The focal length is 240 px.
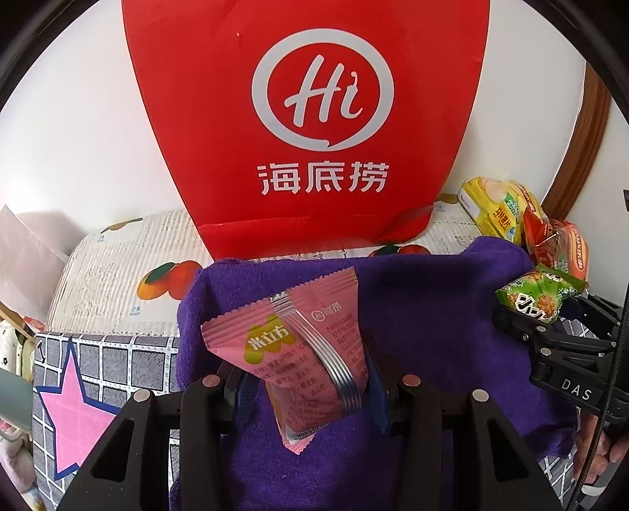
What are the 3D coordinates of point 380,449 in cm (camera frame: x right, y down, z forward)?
(5.0, 12.6, 13.3)

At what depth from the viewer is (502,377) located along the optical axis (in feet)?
0.503

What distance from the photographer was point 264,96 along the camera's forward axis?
0.363 feet

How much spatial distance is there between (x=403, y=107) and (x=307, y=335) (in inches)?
5.76

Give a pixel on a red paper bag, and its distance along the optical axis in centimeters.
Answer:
[307, 118], 12.6 centimeters

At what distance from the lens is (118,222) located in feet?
0.923

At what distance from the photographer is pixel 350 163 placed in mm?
156

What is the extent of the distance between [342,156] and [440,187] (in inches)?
3.88

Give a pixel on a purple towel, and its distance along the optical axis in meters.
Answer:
[432,314], 0.192 meters

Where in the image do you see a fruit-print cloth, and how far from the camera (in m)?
[130,271], 0.231 m

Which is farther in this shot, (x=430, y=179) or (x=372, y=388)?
(x=430, y=179)

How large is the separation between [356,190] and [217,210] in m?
0.113

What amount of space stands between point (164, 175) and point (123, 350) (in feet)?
0.703

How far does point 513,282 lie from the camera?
0.160 m

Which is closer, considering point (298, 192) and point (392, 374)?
point (392, 374)

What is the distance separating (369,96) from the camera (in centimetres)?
11.3

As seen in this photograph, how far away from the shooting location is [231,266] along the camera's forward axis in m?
0.186

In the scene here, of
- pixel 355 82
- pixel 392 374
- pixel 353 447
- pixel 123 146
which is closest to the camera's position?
pixel 392 374

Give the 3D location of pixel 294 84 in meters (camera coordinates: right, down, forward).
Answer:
(-0.009, -0.107, 0.106)

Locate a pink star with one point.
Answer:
(70, 401)

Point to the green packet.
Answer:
[538, 295]

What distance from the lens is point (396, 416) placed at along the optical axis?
64 millimetres

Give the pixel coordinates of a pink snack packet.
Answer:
(298, 354)
